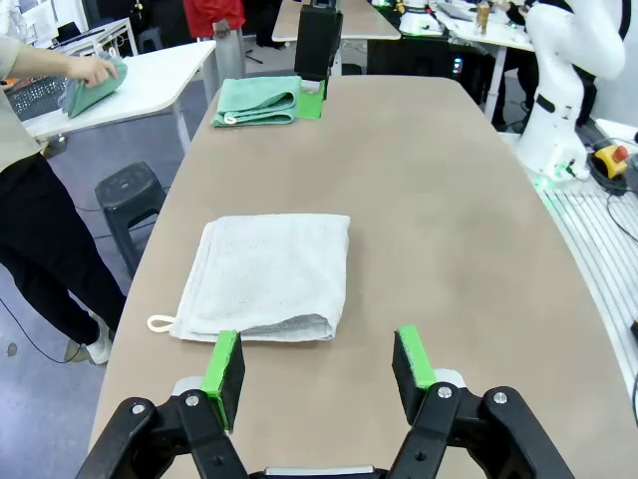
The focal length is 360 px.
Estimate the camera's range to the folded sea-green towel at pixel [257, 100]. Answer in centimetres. 69.9 cm.
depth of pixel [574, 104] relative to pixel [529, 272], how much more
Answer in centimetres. 20.6 cm.
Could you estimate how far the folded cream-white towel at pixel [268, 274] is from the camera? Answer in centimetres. 42.7 cm.
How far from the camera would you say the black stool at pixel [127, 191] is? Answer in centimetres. 132.0 cm.
